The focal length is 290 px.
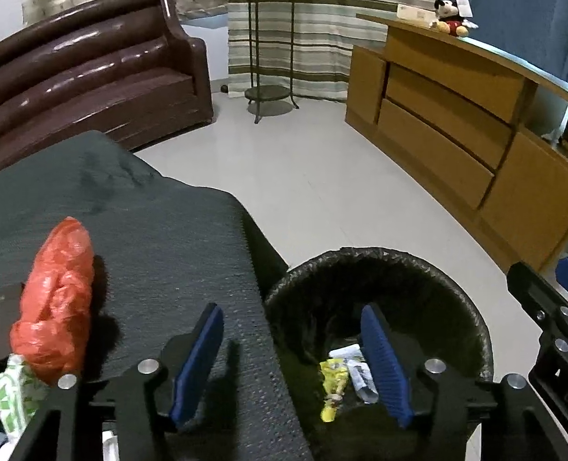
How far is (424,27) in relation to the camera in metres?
0.861

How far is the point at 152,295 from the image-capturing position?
15.3cm

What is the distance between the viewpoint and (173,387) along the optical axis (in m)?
0.067

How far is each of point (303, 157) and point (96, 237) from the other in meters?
1.256

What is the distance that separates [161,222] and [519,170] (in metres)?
0.968

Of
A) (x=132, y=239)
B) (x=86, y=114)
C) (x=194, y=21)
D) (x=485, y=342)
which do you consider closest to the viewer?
(x=132, y=239)

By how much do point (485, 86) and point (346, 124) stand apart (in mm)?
998

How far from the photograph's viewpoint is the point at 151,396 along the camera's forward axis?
6.2cm

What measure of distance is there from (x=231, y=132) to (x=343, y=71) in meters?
0.859

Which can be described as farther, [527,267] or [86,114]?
[86,114]

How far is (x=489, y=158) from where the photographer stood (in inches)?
31.19

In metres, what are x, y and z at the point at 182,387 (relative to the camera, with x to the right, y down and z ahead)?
(-0.028, 0.042, 0.067)

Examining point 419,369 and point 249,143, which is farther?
point 249,143

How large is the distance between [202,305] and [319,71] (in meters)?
1.933

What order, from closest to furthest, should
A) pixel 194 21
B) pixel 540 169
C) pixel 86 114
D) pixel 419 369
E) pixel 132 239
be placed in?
pixel 419 369 → pixel 132 239 → pixel 540 169 → pixel 86 114 → pixel 194 21

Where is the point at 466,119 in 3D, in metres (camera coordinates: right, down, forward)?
(0.632, -0.395, 0.827)

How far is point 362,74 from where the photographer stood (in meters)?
1.284

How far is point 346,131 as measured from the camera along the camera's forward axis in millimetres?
1557

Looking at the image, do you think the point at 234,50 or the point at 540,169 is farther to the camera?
the point at 234,50

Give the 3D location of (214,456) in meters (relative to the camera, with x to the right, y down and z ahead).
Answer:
(-0.031, 0.096, 0.094)

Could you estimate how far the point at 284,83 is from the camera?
1787 mm

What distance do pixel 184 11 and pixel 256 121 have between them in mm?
1047

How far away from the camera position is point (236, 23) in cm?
161.8
